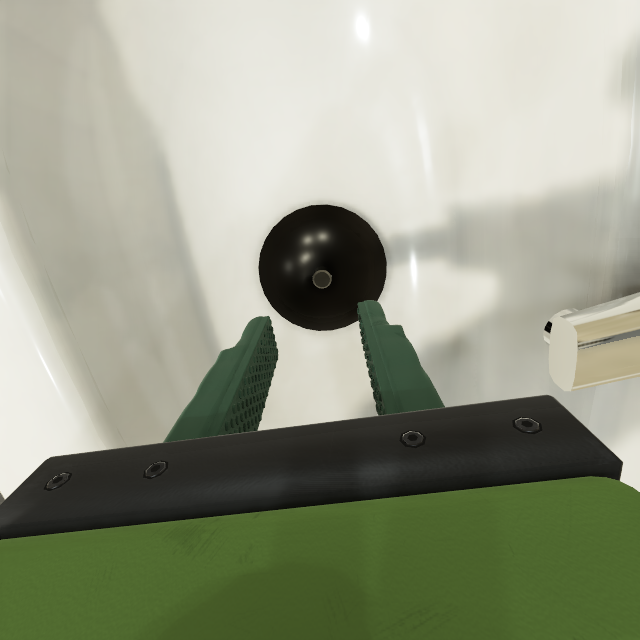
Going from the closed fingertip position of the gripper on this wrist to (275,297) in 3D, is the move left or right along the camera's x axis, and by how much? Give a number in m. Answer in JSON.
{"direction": "left", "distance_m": 0.039}

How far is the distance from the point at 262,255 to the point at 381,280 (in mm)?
109

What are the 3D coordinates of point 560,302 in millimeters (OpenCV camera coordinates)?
(161, -12, 237)

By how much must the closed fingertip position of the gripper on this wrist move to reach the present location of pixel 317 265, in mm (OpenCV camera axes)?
(0, -52, 119)

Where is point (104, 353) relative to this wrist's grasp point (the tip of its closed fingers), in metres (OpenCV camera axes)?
(-0.153, 0.019, 0.068)

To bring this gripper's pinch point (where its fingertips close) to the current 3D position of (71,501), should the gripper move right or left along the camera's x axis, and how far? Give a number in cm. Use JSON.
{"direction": "left", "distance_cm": 4.4}

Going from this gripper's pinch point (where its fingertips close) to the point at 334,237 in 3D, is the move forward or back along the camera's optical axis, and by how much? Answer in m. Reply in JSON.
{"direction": "forward", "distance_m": 0.113}

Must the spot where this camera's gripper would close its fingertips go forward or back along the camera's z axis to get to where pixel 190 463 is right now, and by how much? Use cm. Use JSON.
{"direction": "back", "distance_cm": 11.6}

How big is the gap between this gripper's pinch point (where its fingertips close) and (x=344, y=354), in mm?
172

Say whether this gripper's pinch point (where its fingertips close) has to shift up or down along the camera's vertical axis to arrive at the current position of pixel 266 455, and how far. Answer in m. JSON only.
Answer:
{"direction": "down", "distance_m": 0.021}

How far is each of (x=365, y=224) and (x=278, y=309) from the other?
0.110 metres

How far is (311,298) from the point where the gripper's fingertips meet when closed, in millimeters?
134

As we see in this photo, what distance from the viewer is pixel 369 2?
0.241 m

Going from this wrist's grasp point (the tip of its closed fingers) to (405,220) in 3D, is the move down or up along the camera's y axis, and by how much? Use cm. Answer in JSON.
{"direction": "up", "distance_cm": 9.1}

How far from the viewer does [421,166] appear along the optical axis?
283 millimetres

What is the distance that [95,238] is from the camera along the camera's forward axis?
249mm

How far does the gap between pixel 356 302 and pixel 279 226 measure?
95 millimetres

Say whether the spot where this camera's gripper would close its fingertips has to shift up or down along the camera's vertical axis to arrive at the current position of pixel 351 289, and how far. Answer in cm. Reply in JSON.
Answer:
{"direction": "up", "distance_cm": 3.2}

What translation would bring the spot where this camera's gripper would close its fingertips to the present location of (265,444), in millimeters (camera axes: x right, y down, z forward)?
(-9, 20, -114)

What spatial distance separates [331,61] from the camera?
25.9cm
